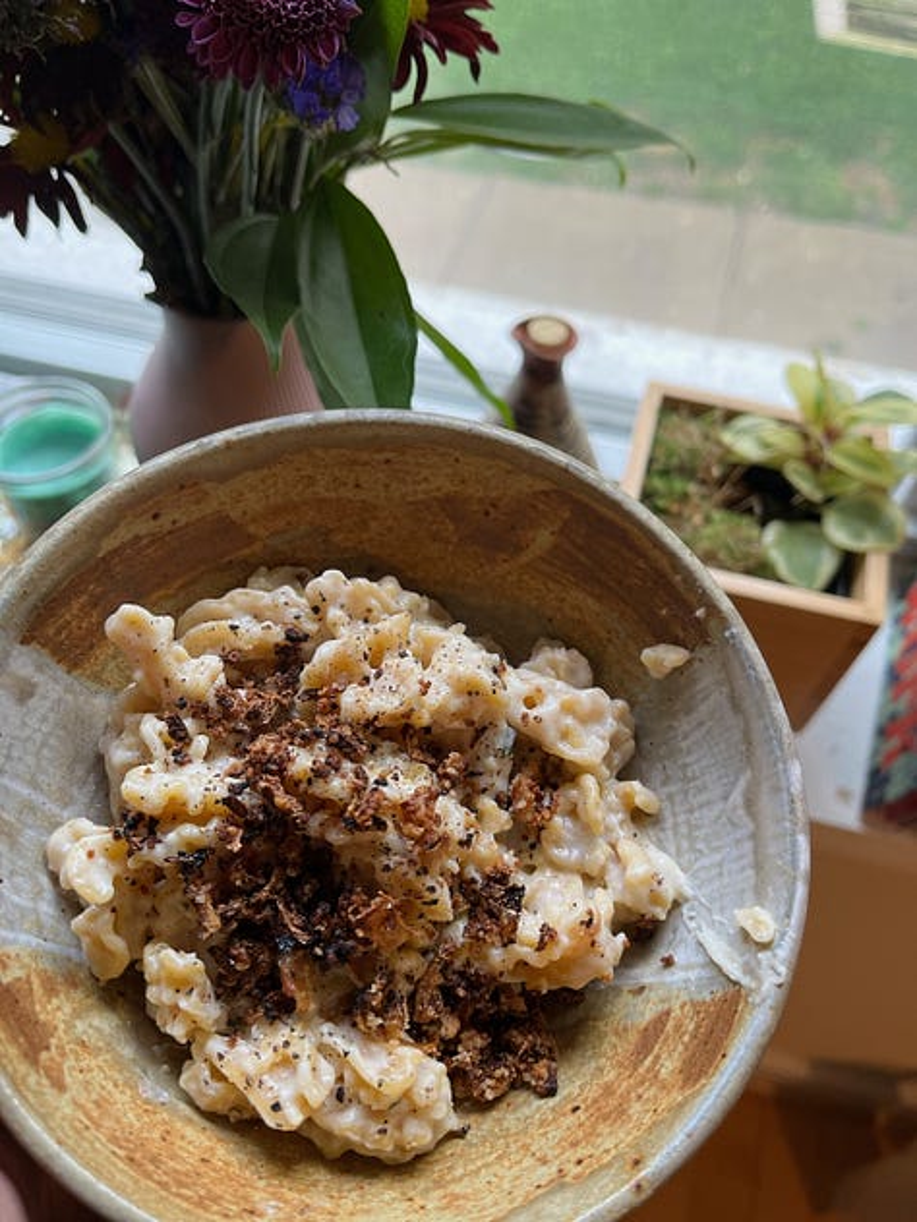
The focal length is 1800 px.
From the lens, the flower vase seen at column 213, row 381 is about 86.0 cm away.
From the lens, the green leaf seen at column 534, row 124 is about 85.7 cm away.
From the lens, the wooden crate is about 92.6 cm away.
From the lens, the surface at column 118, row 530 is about 74.0 cm away.
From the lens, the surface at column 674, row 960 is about 71.5 cm away.
